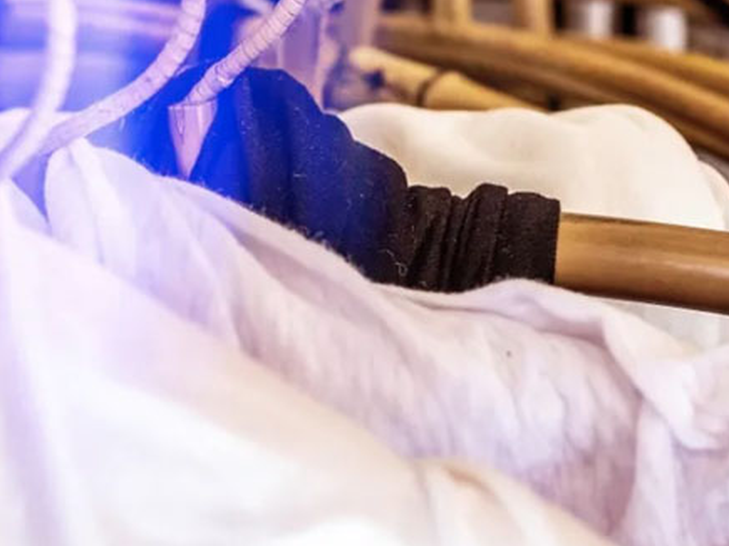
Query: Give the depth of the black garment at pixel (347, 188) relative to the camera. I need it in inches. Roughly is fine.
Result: The depth is 23 in.
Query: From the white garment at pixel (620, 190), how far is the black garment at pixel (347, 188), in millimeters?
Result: Straight line: 68 mm.
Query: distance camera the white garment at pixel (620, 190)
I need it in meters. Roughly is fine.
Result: Maybe 0.62 m.
